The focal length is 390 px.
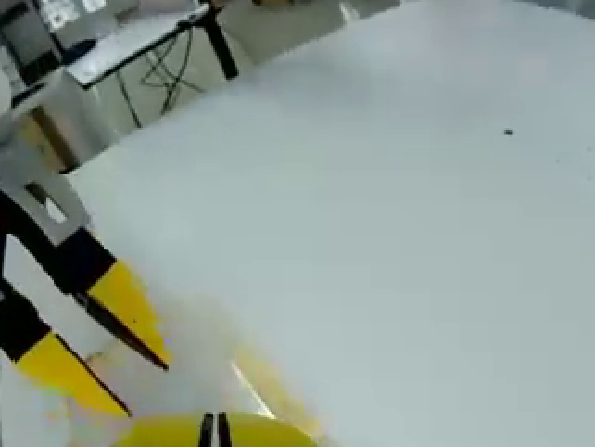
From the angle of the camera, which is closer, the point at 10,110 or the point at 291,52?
the point at 10,110

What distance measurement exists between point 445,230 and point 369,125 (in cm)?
19.4

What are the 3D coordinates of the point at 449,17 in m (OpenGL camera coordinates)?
(0.347, 0.430, -0.713)

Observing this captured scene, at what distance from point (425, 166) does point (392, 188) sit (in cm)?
4.8

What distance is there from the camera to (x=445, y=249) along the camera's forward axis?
293mm

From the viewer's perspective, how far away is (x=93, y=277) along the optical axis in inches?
5.69

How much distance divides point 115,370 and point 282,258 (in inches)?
6.54

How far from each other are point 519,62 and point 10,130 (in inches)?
25.22

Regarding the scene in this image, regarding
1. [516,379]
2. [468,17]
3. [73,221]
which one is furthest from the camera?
[468,17]

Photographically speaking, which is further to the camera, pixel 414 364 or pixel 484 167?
pixel 484 167

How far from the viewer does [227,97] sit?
63.9cm

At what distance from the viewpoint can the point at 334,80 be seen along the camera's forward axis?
57.4cm

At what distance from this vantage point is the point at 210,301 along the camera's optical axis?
0.309m

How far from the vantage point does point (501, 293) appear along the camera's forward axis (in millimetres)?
251

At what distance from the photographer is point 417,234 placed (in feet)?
1.022

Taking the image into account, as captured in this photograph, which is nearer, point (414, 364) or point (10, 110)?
point (10, 110)

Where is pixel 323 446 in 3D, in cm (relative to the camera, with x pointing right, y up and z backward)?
(2.1, -12.9, -20.5)

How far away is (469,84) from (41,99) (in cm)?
187.3

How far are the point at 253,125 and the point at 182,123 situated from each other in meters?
0.149

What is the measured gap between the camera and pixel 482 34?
0.611 m

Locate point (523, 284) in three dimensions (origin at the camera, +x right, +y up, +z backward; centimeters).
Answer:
(16.9, -4.1, -25.1)

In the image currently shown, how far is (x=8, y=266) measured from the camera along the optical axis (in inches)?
17.08

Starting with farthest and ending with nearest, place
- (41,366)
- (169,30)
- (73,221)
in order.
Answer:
1. (169,30)
2. (73,221)
3. (41,366)
